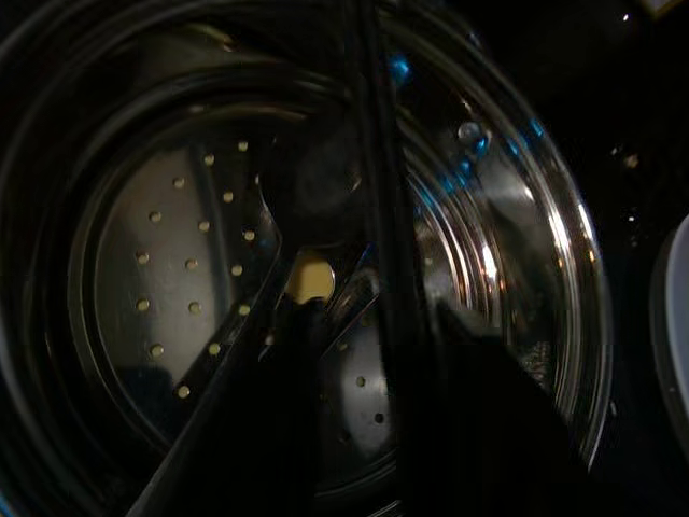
Prompt: Give me the depth of the long dark utensil handle at x=377, y=215.
A: 6 centimetres B: 8 centimetres
Response: B: 8 centimetres

Prompt: Give me the depth of pixel x=163, y=161.
A: 18 centimetres B: 34 centimetres
Response: A: 18 centimetres

Prompt: Give me the depth of pixel x=218, y=391.
A: 15 centimetres B: 31 centimetres C: 7 centimetres
Response: C: 7 centimetres

Prompt: Give me the depth of pixel x=80, y=490.
A: 11 centimetres B: 19 centimetres
Response: A: 11 centimetres

Prompt: Give me the depth of pixel x=407, y=271.
A: 8 centimetres B: 4 centimetres C: 2 centimetres
Response: A: 8 centimetres

Prompt: Give me the depth of pixel x=673, y=381.
A: 24 centimetres B: 39 centimetres
Response: A: 24 centimetres

